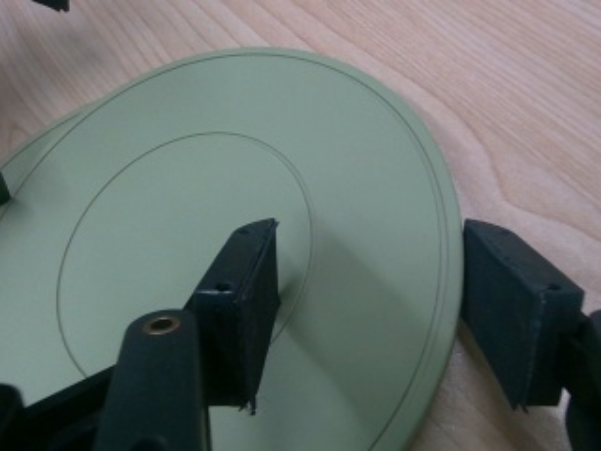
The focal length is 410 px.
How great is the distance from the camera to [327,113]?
0.122 m

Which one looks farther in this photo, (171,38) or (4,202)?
(171,38)

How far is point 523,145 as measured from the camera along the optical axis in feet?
0.402

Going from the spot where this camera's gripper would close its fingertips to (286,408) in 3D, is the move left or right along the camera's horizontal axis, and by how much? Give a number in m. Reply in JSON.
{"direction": "left", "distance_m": 0.021}

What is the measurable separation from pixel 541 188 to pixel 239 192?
0.090 m

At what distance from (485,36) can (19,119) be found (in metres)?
0.207

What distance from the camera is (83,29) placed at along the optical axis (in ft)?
0.711

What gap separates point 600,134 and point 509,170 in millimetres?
29

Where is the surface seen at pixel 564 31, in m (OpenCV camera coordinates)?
(0.092, -0.068, 0.134)

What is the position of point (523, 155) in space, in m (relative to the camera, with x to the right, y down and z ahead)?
(0.069, -0.022, 0.121)

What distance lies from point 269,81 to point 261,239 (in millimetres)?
72

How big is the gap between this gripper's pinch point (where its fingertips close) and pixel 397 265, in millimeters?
20

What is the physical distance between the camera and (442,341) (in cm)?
8.3

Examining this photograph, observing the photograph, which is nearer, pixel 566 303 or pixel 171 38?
pixel 566 303

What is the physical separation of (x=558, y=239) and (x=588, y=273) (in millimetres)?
12

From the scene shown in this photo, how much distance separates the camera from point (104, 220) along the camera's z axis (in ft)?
0.443

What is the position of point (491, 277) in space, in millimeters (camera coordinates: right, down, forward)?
(38, 10, 77)

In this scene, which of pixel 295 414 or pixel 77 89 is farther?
pixel 77 89

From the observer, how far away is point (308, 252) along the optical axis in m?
0.101

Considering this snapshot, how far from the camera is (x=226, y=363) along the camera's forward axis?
7.1cm

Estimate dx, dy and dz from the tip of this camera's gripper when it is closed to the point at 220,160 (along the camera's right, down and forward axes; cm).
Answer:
(-4.4, -2.7, 2.1)

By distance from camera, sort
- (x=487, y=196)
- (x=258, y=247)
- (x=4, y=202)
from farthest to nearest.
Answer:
(x=4, y=202) → (x=487, y=196) → (x=258, y=247)

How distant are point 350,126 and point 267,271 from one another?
5.2 cm

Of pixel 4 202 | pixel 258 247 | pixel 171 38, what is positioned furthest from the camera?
pixel 171 38

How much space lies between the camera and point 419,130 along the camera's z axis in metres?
0.106

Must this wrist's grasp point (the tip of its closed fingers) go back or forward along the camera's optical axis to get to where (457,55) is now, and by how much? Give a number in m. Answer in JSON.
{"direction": "forward", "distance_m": 0.032}

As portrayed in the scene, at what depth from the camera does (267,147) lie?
4.95 inches
